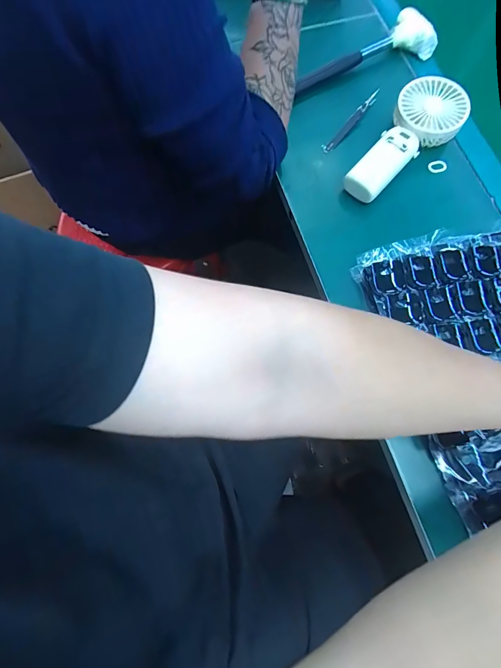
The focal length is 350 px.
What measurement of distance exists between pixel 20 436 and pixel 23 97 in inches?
27.88

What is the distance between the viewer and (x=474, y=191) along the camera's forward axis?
1.491 feet

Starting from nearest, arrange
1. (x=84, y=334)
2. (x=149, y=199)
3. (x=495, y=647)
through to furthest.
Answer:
(x=84, y=334) < (x=495, y=647) < (x=149, y=199)

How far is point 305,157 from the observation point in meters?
0.51

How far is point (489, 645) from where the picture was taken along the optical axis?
0.20m

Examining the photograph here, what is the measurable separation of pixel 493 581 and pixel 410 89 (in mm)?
530

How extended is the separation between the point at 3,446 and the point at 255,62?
41.7cm

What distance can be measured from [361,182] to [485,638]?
0.42m

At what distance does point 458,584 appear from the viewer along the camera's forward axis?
9.19 inches

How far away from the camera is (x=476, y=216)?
0.44 m

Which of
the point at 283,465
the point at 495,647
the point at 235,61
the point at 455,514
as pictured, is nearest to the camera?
the point at 495,647

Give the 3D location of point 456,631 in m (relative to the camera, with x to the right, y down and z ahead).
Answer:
(0.123, 0.178, 0.211)

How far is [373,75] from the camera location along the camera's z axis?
522mm

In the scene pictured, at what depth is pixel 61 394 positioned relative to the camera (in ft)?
0.53

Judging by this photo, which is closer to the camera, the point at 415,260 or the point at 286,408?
the point at 286,408

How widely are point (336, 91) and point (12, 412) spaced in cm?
56.9

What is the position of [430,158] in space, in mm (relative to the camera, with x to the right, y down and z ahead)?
(237, -231, 466)

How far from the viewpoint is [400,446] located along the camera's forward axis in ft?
1.16

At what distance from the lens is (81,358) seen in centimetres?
16.0

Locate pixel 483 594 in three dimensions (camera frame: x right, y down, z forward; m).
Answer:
(0.146, 0.164, 0.222)

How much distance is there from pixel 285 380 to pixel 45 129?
746 mm

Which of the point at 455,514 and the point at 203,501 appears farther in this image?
the point at 203,501

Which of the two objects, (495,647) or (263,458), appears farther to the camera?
(263,458)
